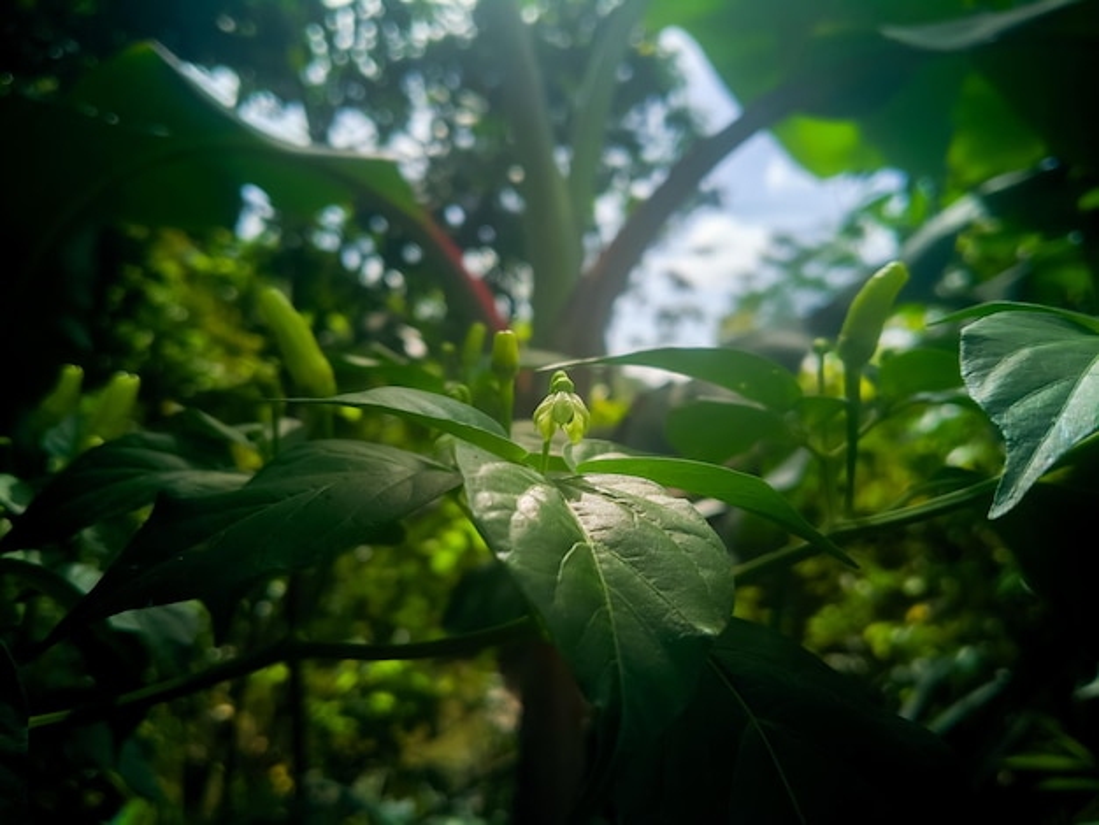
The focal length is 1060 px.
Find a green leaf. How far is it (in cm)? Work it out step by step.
Pixel: (269, 525)
Endpoints: (55, 634), (455, 473)
Size in the image = √((455 − 55)² + (634 − 473)²) = 431 px
Real size ≈ 7.3 cm
Depth = focal length × real size / size in the image = 1060 × 7.3 / 431 = 18.0 cm
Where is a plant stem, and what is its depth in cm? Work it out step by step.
Pixel: (866, 527)
Endpoints: (736, 573), (996, 485)
Size in the image = √((996 − 736)² + (573 − 485)²) = 274 px
Real size ≈ 5.8 cm
Depth = focal length × real size / size in the image = 1060 × 5.8 / 274 = 22.4 cm
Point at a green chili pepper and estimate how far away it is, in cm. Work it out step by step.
Pixel: (864, 350)
Endpoints: (848, 513), (882, 267)
Size in the image = √((882 − 848)² + (513 − 267)²) = 248 px
Real size ≈ 5.8 cm
Depth = focal length × real size / size in the image = 1060 × 5.8 / 248 = 24.8 cm
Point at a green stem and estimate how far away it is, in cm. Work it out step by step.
Pixel: (287, 657)
Endpoints: (30, 720), (532, 625)
Size in the image = √((532 − 30)² + (720 − 625)²) = 511 px
Real size ≈ 10.4 cm
Depth = focal length × real size / size in the image = 1060 × 10.4 / 511 = 21.6 cm
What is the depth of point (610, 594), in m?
0.15
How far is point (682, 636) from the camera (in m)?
0.15
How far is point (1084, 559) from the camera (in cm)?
23.3
